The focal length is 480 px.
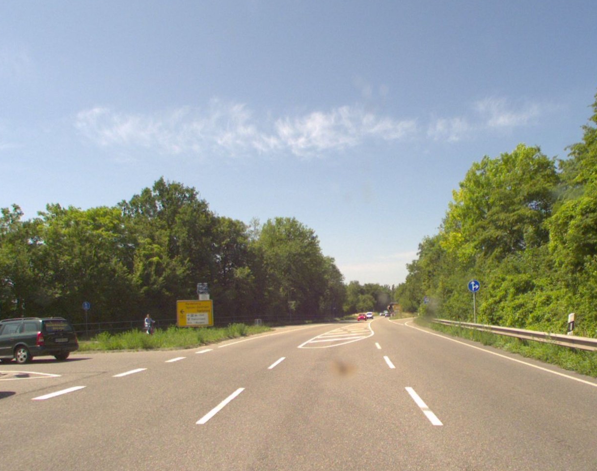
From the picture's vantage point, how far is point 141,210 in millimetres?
51687

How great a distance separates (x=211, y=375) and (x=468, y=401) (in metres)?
6.13

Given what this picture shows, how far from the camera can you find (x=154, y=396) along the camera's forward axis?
8.33m

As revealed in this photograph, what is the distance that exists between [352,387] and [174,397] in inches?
126

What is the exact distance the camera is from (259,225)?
66.0 m

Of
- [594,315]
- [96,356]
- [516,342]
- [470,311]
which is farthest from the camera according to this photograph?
[470,311]

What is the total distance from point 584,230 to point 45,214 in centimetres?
4194

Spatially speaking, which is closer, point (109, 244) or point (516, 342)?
point (516, 342)

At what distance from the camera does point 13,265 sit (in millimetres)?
34171

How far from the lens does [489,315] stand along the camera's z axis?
902 inches

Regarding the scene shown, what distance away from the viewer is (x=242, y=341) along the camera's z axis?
22.9 meters

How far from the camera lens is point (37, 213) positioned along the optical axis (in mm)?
43220

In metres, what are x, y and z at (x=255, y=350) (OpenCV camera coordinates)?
(-1.58, 4.31, 17.80)

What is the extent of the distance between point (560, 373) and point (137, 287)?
35.1 metres

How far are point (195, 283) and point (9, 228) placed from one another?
53.6 feet

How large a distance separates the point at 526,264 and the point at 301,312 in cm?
5645

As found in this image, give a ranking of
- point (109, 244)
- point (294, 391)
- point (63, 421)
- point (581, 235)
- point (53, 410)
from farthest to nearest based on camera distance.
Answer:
point (109, 244) > point (581, 235) > point (294, 391) > point (53, 410) > point (63, 421)

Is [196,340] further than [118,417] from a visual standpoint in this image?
Yes

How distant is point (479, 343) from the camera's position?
1828cm

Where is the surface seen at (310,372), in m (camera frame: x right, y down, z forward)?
(0.29, 3.23, 11.02)

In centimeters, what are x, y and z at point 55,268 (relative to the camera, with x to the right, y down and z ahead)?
(-1703, 252, 3501)

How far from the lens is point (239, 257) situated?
2273 inches

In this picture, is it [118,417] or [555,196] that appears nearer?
[118,417]
